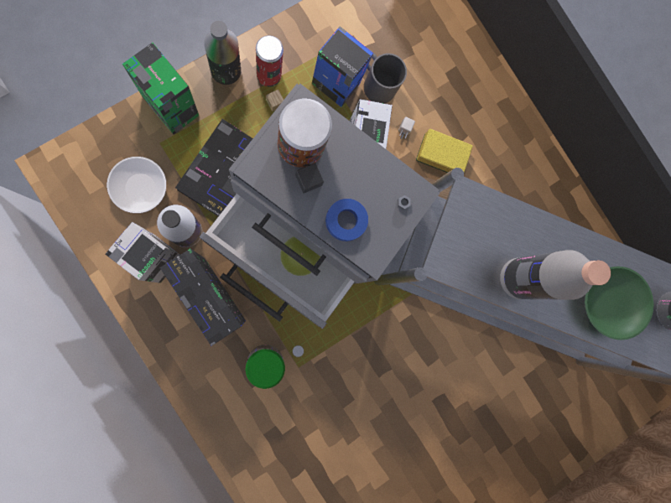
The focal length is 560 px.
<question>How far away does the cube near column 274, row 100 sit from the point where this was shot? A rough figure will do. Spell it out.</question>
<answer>One hundred seventeen centimetres.</answer>
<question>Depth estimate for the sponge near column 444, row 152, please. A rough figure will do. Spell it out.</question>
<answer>One hundred twenty centimetres.</answer>
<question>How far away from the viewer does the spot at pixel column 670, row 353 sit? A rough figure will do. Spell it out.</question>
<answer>Ninety-one centimetres.</answer>
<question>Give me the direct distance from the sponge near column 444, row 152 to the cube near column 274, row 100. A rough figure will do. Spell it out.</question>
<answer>Thirty-eight centimetres.</answer>
